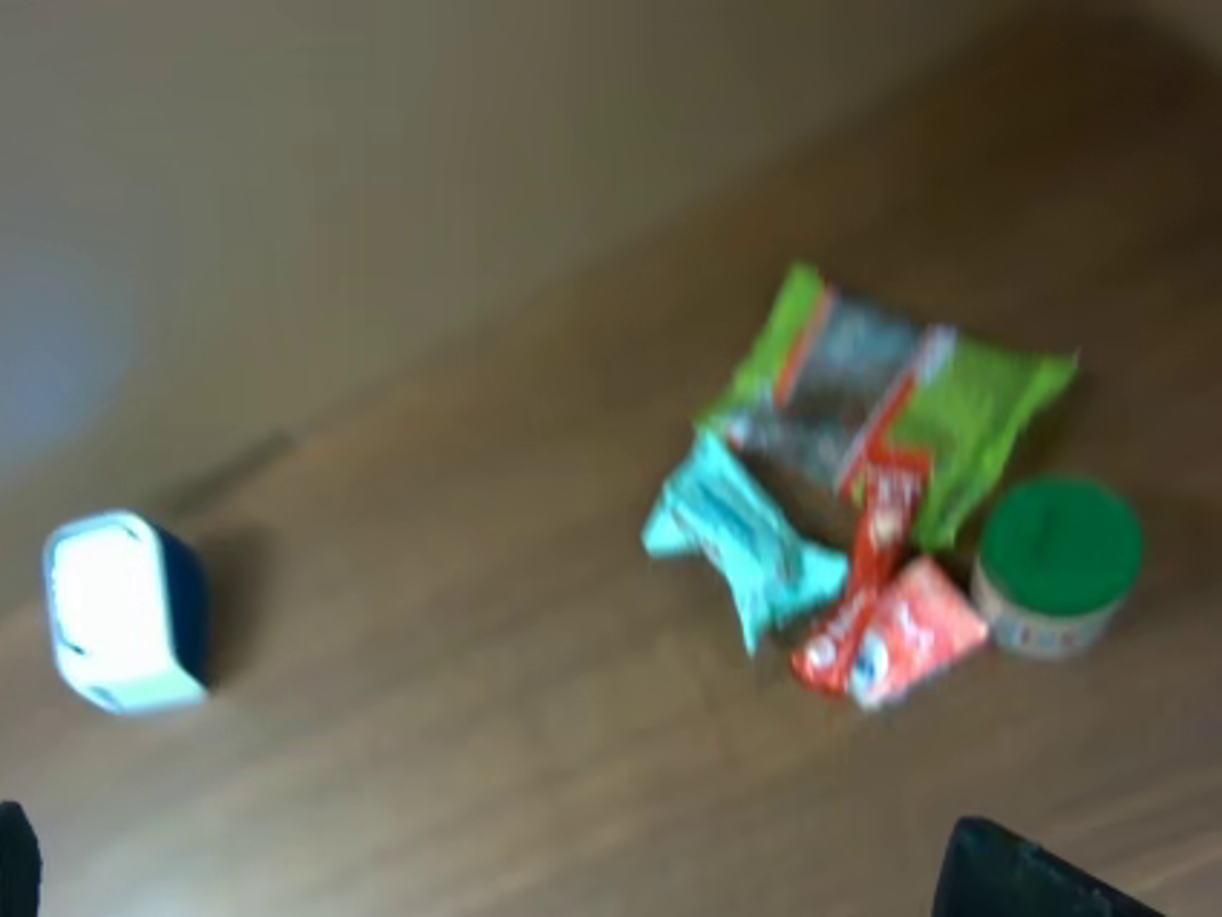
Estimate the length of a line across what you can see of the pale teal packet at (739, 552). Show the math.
Real span ≈ 11.1 cm
Edge pixels: (666, 484), (805, 613)
Apparent span = sqrt((805 - 666)^2 + (613 - 484)^2) = 190 px
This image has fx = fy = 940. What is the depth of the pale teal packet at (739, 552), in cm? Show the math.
Distance = focal length * real span / apparent span = 940 * 11.1 / 190 = 54.9 cm
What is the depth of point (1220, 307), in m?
0.536
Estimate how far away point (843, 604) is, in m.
0.516
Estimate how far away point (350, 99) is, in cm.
52.9
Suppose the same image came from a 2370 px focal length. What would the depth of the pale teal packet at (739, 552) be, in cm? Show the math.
Distance = focal length * real span / apparent span = 2370 * 11.1 / 190 = 138.5 cm
